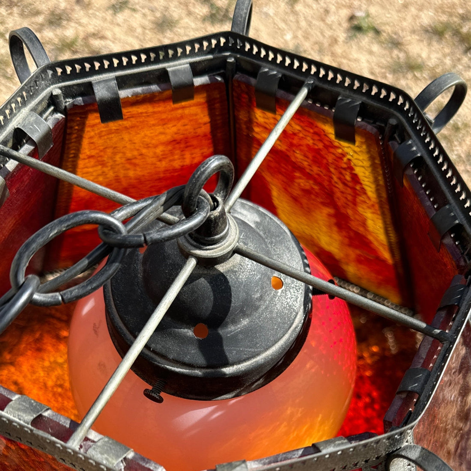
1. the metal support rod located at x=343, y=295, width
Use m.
0.005 meters
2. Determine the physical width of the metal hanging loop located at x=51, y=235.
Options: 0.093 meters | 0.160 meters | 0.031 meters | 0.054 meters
0.031 meters
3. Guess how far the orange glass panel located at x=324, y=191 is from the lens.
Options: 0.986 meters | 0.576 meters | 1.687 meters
0.576 meters
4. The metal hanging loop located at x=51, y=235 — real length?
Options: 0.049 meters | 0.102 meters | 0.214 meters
0.049 meters
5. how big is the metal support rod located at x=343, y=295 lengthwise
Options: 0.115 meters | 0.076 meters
0.115 meters
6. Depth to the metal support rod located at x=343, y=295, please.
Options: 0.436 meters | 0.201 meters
0.436 meters
